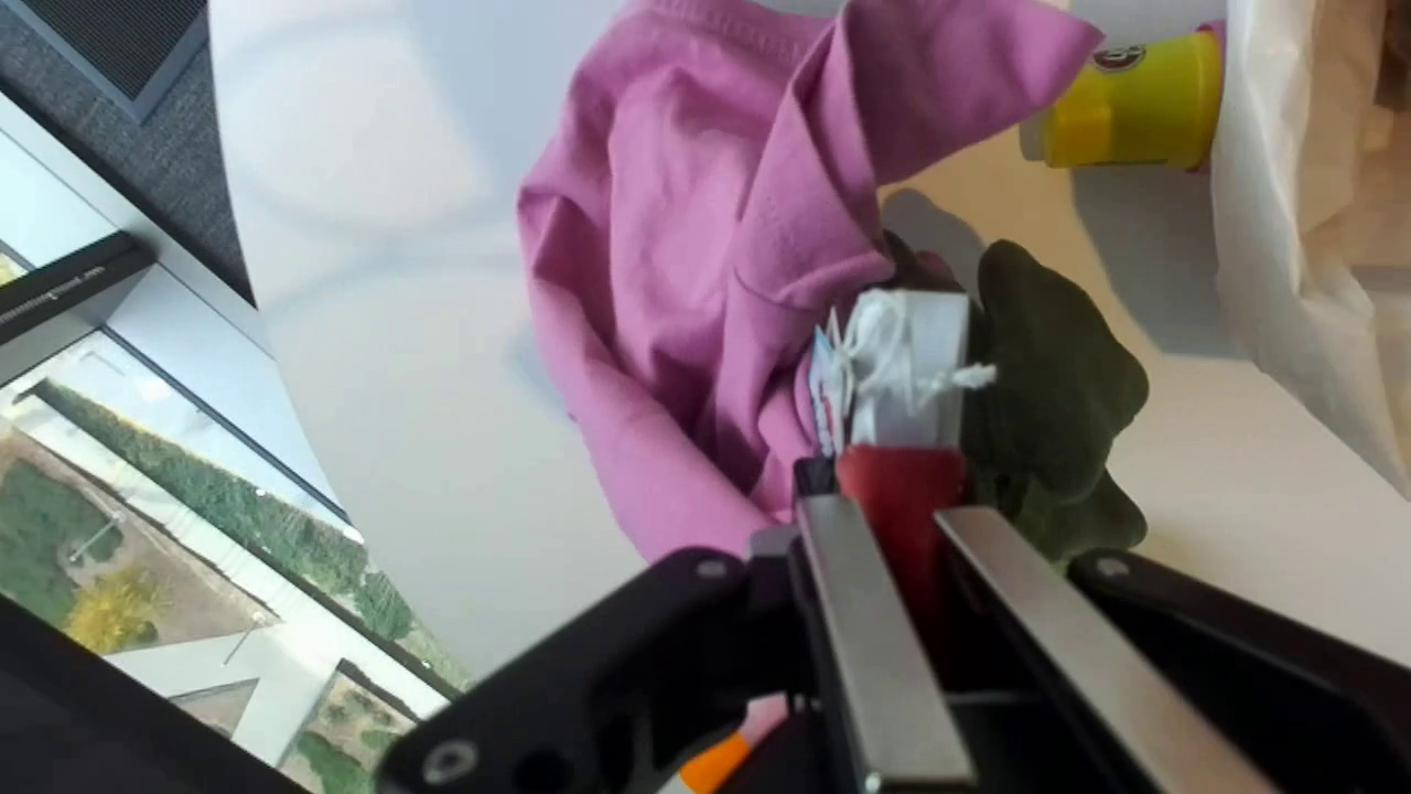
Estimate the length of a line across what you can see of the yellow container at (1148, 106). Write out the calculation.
True span ≈ 3.9 cm
Edge pixels: (1122, 164), (1123, 46)
Apparent span = √((1123 − 1122)² + (164 − 46)²) = 118 px
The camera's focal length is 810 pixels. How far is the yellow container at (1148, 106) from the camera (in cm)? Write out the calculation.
Depth = focal length × true span / apparent span = 810 × 3.9 / 118 = 26.8 cm
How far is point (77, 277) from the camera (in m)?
1.03
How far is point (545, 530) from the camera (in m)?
0.44
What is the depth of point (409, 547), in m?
0.46
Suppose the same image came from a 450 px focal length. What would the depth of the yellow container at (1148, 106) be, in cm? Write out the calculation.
Depth = focal length × true span / apparent span = 450 × 3.9 / 118 = 14.9 cm
